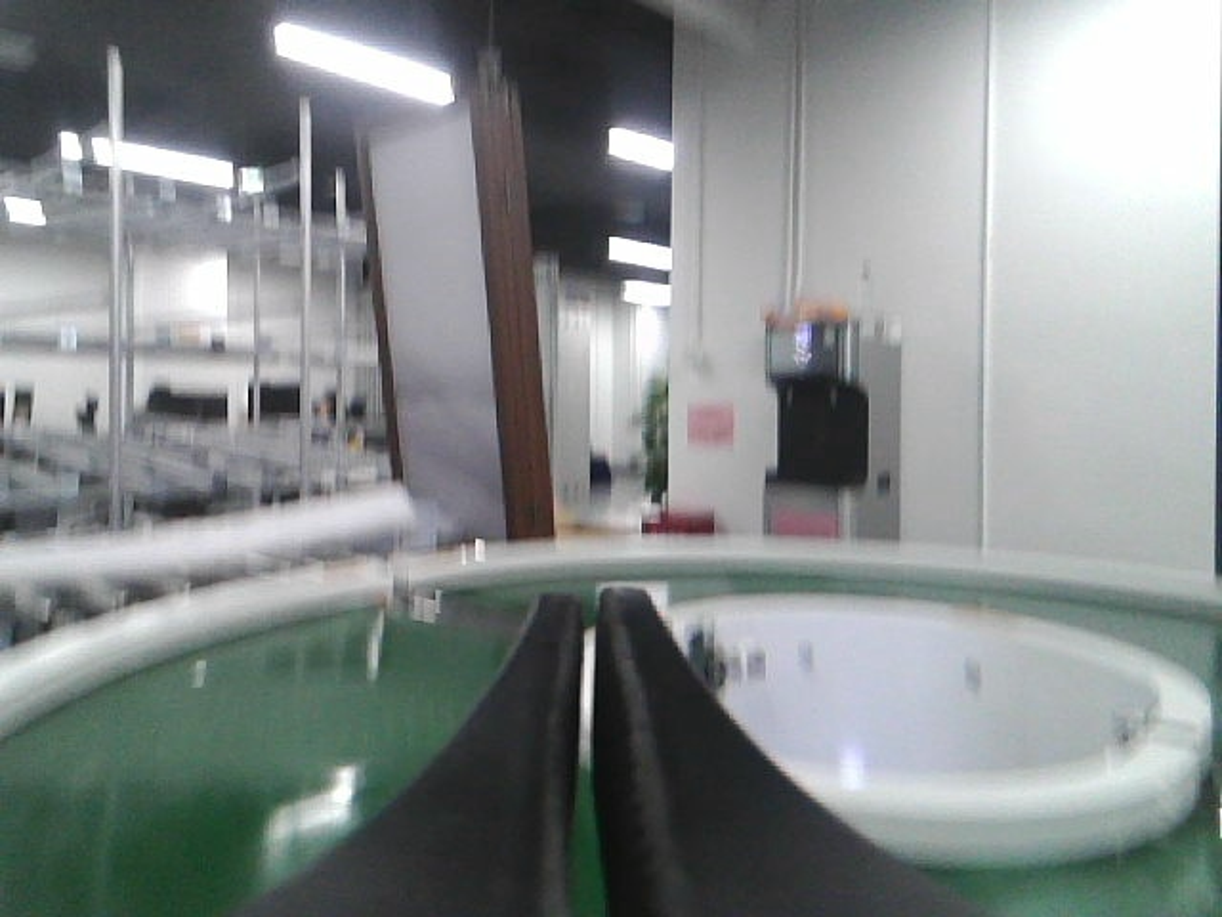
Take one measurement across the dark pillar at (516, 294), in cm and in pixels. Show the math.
Actual span ≈ 10.5 cm
Edge pixels: (487, 297), (533, 293)
Span in the image = √((533 − 487)² + (297 − 293)²) = 46 px
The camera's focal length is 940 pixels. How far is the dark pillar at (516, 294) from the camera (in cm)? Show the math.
Distance = focal length × actual span ÷ span in the image = 940 × 10.5 ÷ 46 = 214.6 cm
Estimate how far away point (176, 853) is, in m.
0.588
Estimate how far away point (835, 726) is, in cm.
116.0
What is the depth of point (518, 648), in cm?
9.7
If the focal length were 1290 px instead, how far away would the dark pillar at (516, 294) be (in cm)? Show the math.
Distance = focal length × actual span ÷ span in the image = 1290 × 10.5 ÷ 46 = 294.5 cm
